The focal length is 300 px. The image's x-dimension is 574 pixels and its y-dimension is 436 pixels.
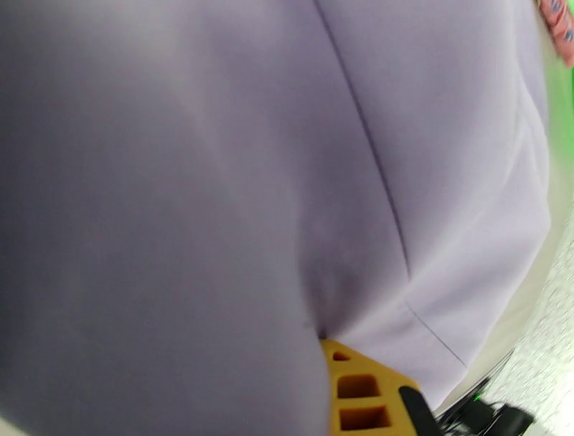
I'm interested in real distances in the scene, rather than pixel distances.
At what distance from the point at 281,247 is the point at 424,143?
2.26 inches

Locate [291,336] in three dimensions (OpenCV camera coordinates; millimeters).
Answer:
(-1, 30, 68)

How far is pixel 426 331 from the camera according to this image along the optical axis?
0.113 m

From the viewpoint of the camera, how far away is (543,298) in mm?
522

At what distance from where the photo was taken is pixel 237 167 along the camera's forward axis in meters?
0.067

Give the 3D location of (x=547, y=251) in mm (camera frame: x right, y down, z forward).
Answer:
(430, 67, 370)

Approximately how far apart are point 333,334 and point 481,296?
9.1 cm

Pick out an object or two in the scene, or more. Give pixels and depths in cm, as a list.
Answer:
- lavender garment [250,180]: 6.9 cm

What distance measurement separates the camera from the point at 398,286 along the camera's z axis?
0.096 meters

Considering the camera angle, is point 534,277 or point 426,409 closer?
point 426,409

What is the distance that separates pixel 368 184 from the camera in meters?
0.086

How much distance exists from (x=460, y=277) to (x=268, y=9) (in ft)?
0.414

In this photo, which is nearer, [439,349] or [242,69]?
[242,69]

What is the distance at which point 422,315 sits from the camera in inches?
4.38

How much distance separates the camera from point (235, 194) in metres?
0.067

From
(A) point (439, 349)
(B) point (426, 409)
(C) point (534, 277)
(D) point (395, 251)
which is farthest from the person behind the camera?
(C) point (534, 277)

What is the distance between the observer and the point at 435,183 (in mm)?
95

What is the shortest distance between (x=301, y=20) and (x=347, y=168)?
4.3cm
